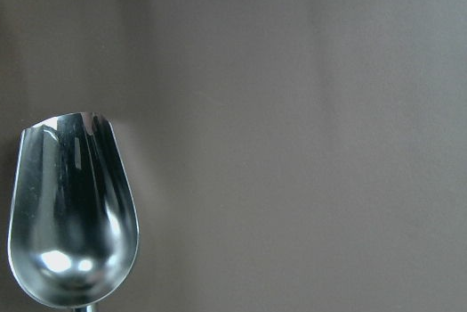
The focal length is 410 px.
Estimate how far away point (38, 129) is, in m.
0.317
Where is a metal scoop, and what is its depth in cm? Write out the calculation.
Position in the image: (73, 224)
Edges: (9, 236), (137, 248)
Span in pixels = sqrt((137 - 9)^2 + (248 - 236)^2) = 129 px
Actual span ≈ 9.3 cm
Distance = focal length * actual span / span in pixels = 410 * 9.3 / 129 = 29.6 cm
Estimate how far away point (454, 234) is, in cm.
34.2
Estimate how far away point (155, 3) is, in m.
0.330
